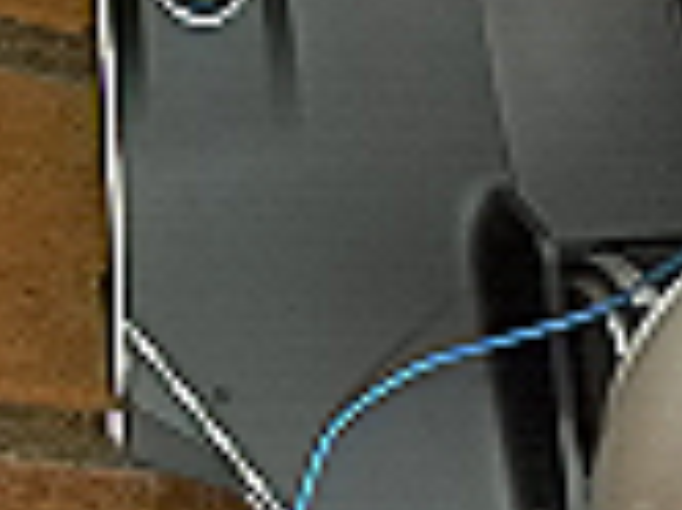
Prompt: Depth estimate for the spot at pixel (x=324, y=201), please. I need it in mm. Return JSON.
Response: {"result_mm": 424}

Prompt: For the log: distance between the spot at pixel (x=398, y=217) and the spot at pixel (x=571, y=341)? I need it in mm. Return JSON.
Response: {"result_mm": 119}

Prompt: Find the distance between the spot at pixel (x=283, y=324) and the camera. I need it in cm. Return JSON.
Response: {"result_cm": 41.0}

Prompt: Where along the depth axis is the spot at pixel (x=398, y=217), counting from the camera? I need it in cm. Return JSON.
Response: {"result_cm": 42.6}

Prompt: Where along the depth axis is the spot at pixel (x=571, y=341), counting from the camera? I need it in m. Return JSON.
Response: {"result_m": 0.395}

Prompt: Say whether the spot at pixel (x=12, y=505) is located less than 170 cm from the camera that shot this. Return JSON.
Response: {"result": true}

